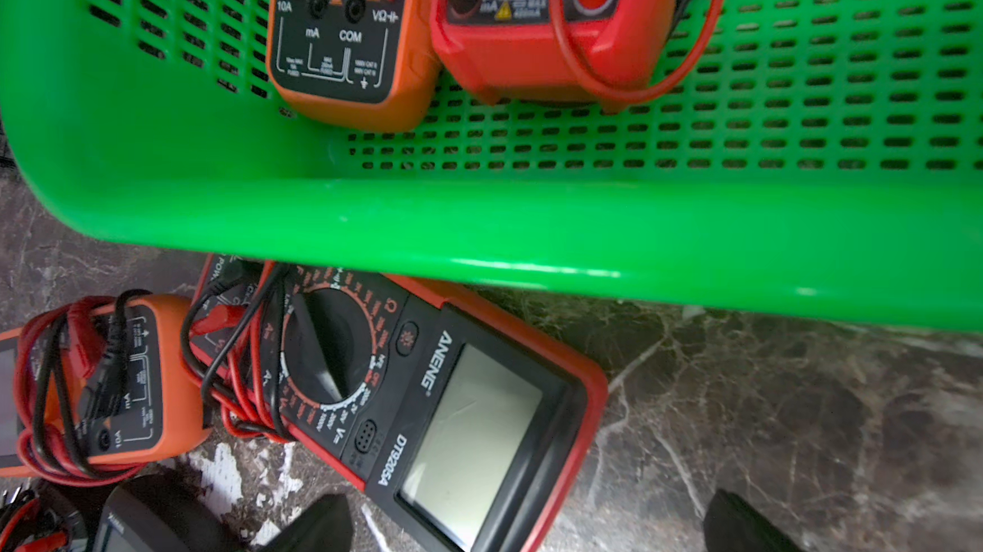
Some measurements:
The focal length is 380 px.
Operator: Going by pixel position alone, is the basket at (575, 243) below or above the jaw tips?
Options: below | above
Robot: above
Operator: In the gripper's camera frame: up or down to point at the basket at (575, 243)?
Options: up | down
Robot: up
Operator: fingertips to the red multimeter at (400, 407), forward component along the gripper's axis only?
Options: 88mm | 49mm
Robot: 49mm
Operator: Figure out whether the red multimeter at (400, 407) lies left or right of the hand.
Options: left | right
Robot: left
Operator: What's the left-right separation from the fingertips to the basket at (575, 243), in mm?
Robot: Right: 7mm.
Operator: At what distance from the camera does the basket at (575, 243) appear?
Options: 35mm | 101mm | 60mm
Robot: 60mm
